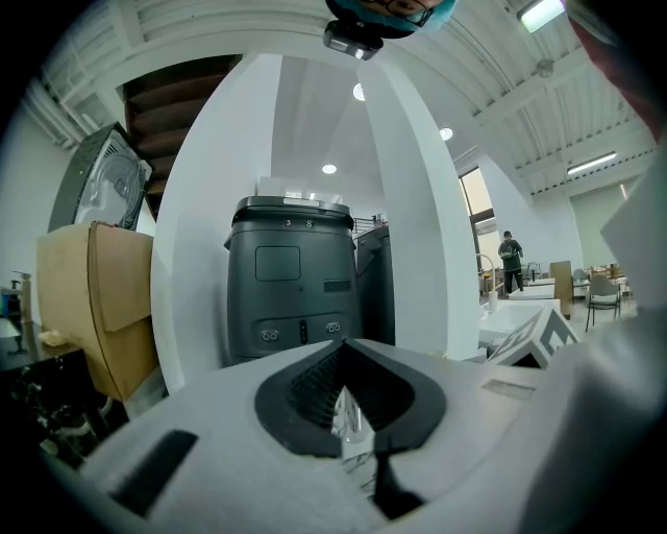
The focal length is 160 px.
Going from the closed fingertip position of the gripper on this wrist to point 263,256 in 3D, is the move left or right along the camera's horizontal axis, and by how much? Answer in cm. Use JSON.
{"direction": "left", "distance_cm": 27.0}

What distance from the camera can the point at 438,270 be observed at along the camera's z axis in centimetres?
40.8

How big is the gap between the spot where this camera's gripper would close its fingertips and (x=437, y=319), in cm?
42.2

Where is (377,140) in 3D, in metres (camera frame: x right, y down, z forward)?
(0.192, -0.618, 0.645)

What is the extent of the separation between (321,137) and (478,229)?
6.01 metres

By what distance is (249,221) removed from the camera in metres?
0.52

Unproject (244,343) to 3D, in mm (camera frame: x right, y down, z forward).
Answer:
(-323, 267, 465)

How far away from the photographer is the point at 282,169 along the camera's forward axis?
16.240 ft

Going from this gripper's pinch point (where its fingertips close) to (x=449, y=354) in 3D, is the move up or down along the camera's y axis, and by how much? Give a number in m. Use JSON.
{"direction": "down", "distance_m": 0.201}

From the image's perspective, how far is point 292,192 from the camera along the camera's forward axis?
160.8 cm

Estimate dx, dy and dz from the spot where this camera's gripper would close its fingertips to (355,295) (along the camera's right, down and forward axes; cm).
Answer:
(6.6, 7.4, 55.6)

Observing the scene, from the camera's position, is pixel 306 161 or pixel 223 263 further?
pixel 306 161

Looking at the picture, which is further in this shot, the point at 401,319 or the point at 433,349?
the point at 401,319

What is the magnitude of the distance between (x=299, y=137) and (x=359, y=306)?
17.540 feet

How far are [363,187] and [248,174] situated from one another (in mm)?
5601

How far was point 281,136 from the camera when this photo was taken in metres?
3.79

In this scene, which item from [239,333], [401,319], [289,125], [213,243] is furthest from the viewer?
[289,125]

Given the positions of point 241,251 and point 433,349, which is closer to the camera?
point 433,349

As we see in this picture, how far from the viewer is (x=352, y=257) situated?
0.70m

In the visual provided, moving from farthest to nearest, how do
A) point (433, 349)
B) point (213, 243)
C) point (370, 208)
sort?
point (370, 208) > point (213, 243) > point (433, 349)

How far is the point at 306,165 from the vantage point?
4899 mm

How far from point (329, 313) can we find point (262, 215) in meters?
0.44

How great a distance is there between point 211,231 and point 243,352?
0.54 m

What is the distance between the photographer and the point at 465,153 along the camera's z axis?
371.8cm

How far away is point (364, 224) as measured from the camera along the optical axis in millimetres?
5686

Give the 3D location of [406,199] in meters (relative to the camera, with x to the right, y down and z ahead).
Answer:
(0.243, -0.236, 0.514)

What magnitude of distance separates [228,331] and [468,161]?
7131mm
